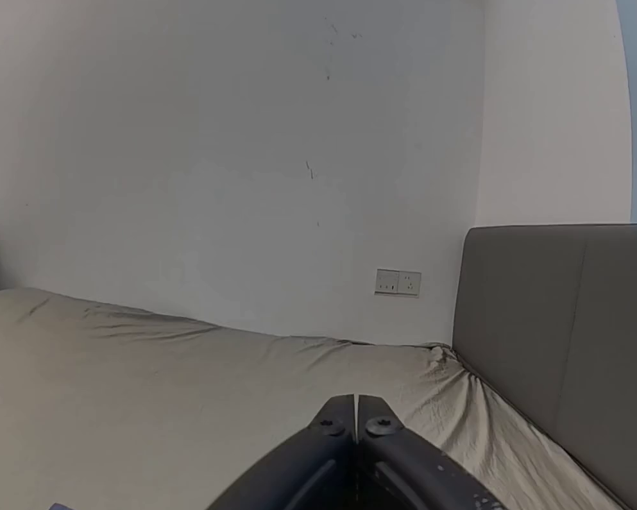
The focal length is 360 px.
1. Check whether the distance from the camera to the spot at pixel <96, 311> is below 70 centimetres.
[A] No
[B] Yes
A
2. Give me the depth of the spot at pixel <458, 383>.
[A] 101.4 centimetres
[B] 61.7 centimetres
A
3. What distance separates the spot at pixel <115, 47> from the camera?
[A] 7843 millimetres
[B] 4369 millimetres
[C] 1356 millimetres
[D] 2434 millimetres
C
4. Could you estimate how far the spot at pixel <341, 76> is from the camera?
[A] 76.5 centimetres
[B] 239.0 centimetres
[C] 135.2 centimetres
C
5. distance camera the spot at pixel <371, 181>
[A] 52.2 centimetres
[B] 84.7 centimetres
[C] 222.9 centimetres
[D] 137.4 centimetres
D
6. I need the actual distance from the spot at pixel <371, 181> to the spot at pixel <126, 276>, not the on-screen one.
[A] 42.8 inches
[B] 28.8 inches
A
